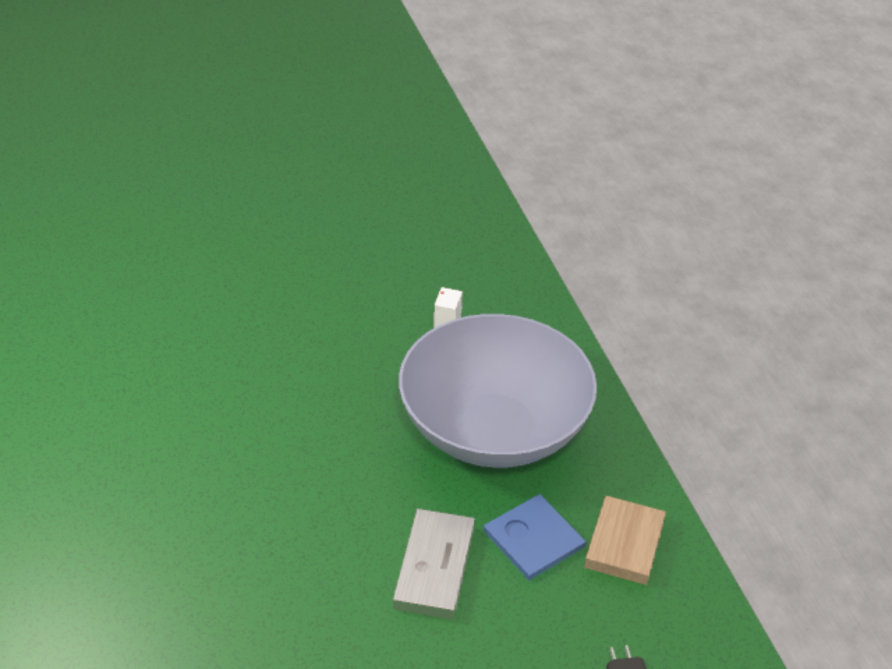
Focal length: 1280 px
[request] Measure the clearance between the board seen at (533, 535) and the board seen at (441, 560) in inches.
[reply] 0.3
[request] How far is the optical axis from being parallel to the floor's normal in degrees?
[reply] 47
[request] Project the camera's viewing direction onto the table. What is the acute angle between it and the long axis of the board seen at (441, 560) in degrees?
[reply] 10
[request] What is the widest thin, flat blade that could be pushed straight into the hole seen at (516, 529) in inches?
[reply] 0.9
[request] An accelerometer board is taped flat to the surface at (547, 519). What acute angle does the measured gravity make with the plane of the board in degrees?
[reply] 90
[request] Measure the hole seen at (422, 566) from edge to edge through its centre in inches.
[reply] 0.5
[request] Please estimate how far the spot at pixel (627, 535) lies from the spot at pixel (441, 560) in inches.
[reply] 6.7
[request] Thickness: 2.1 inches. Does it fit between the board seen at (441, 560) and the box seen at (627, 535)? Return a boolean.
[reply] true
